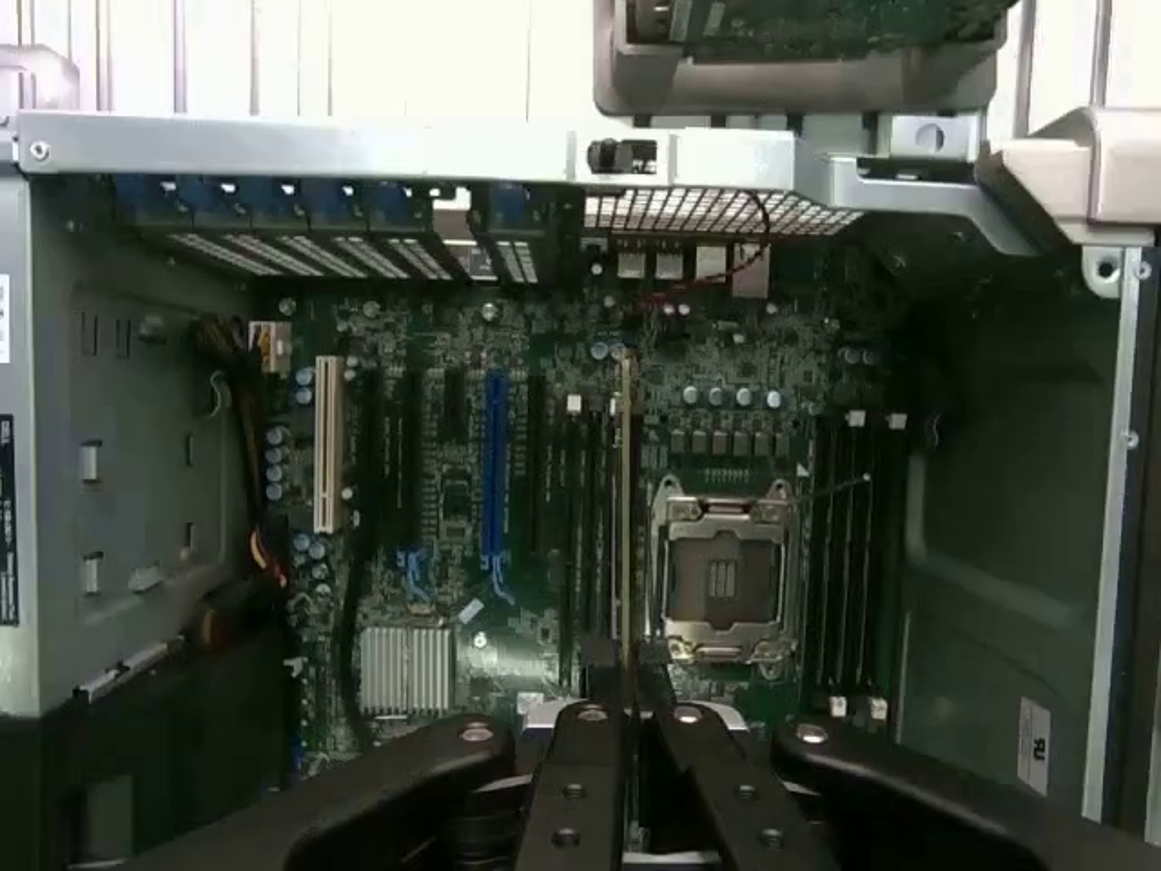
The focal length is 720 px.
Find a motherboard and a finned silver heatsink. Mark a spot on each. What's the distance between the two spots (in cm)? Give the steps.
Motherboard: at (521, 472), depth ~ 36.2 cm
Finned silver heatsink: at (405, 661), depth ~ 36.1 cm
Gap in the image plane ~ 11.2 cm
Depth gap = 36.2 - 36.1 = 0.1 cm
Total distance = sqrt(gap in the image plane**2 + depth gap**2) = sqrt(11.2**2 + 0.1**2) = 11.2 cm
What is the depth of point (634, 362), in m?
0.359
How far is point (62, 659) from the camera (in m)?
0.229
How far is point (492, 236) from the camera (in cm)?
25.7
